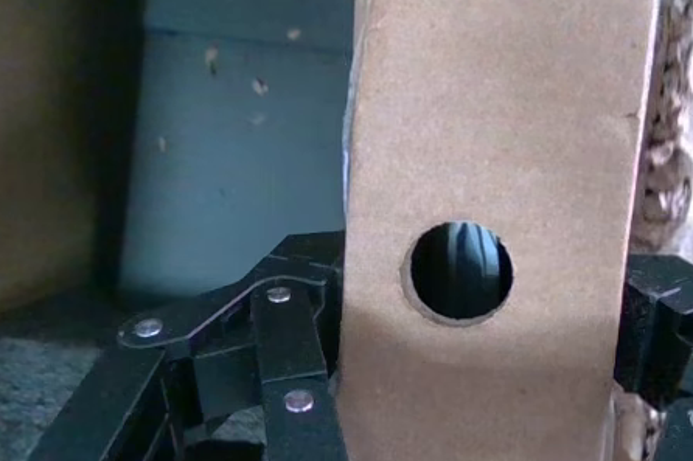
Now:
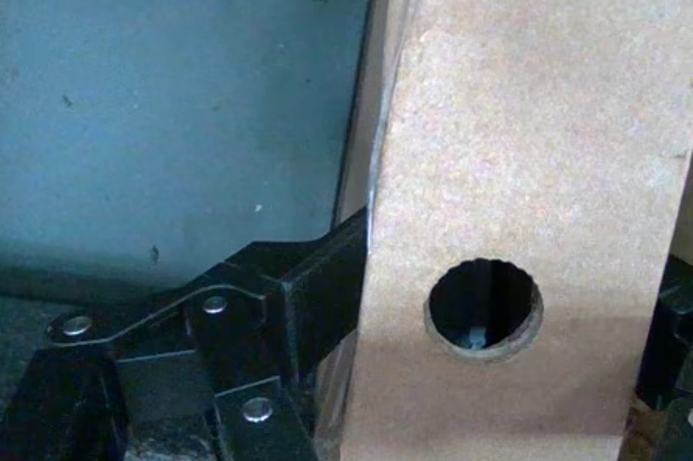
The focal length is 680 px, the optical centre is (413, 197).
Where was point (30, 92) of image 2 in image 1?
[200, 188]
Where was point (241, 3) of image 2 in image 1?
[324, 129]
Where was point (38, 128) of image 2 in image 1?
[204, 209]
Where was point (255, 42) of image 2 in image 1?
[333, 151]
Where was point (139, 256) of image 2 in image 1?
hidden
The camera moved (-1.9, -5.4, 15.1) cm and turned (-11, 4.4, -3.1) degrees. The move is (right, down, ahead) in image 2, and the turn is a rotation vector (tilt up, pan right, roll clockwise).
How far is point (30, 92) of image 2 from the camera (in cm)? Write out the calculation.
Same point in image 1: (200, 188)
Lens distortion: small
Corrected for the turn = (200, 188) rotated by (11, -4.4, 3.1) degrees = (140, 40)
Disparity in x = 140 − 30 = 110 px
Pixels from centre = 140 − 413 = -273 px
Depth = (focal length × move right − pixels from centre × move ahead) ÷ disparity = (680 × (-1.9) − (-273) × 15.1) ÷ 110 = (-1292 − (-4122.3)) ÷ 110 = 2830.3 ÷ 110 = 25.7 cm
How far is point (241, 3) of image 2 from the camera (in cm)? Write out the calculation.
Same point in image 1: (324, 129)
Lens distortion: small
Corrected for the turn = (324, 129) rotated by (11, -4.4, 3.1) degrees = (273, -16)
Disparity in x = 273 − 241 = 32 px
Pixels from centre = 273 − 413 = -140 px
Depth = (focal length × move right − pixels from centre × move ahead) ÷ disparity = (680 × (-1.9) − (-140) × 15.1) ÷ 32 = (-1292 − (-2114)) ÷ 32 = 822 ÷ 32 = 25.7 cm
